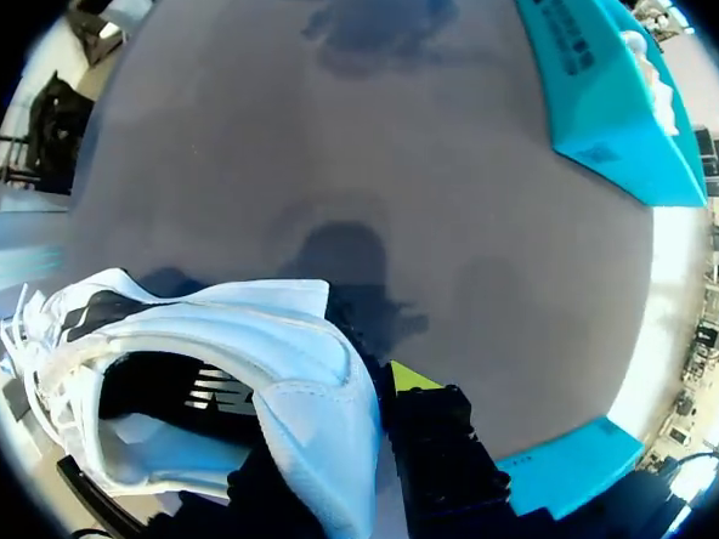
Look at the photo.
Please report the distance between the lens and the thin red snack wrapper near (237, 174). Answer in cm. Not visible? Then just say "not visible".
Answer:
not visible
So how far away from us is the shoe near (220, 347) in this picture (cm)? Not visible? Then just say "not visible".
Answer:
6.5
